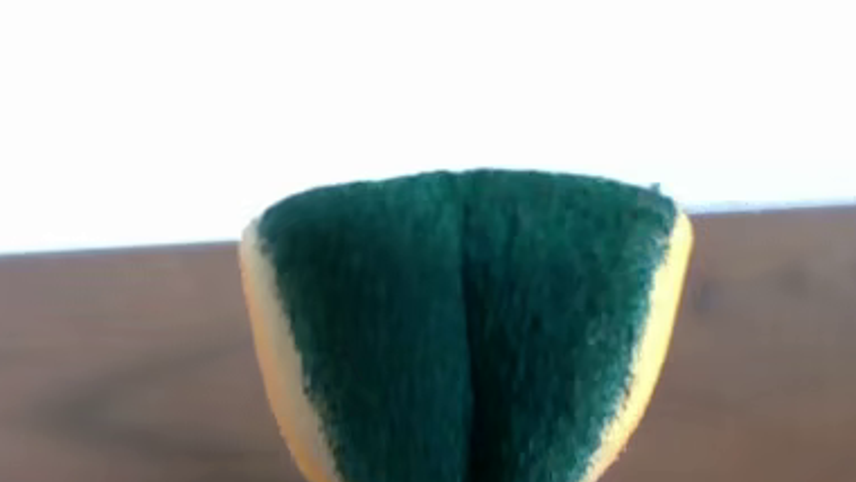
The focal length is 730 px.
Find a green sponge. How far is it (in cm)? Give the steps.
Position in the image: (465, 293)
Edge pixels: (281, 426), (656, 376)
Size in the image = √((656 − 281)² + (426 − 376)²) = 378 px
Actual size ≈ 4.1 cm
Depth = focal length × actual size / size in the image = 730 × 4.1 / 378 = 7.9 cm
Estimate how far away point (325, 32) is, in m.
0.330
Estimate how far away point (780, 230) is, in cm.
54.1
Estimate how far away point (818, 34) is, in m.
0.447
